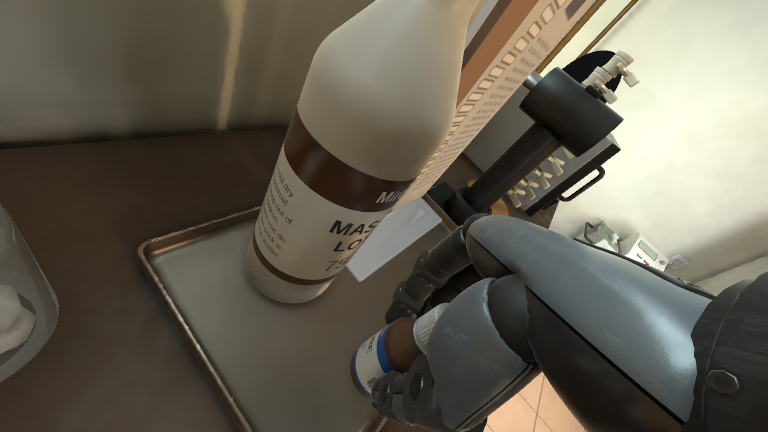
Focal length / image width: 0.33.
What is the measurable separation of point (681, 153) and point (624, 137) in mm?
295

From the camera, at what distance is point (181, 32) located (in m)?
0.225

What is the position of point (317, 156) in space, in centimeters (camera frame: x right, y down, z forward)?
(-3.1, -2.8, 12.9)

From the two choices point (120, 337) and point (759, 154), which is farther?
point (759, 154)

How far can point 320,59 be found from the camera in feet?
0.381

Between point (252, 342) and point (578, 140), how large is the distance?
38.2 centimetres

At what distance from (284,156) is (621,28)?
235.8cm

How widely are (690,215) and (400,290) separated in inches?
96.01

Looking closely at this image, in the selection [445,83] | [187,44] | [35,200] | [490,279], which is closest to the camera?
[490,279]

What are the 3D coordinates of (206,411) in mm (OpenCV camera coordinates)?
(-106, 117, 165)

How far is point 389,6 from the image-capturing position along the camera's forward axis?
0.106 m

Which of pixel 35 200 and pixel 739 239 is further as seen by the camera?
pixel 739 239

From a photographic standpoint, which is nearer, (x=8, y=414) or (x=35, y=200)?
(x=8, y=414)

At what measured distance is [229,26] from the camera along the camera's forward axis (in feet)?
0.806

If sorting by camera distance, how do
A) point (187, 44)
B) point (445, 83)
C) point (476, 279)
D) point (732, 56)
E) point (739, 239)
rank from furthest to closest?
1. point (739, 239)
2. point (732, 56)
3. point (187, 44)
4. point (476, 279)
5. point (445, 83)

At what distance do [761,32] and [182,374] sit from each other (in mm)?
2540

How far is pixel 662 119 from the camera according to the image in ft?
5.442

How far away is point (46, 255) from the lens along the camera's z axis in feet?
0.567

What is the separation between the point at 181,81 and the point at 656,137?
2381 millimetres

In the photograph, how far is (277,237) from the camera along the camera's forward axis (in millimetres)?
172

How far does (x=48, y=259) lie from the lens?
0.172 metres

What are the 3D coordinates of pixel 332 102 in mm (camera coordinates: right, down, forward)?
(-21, -47, 113)

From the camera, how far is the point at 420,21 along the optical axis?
0.103m
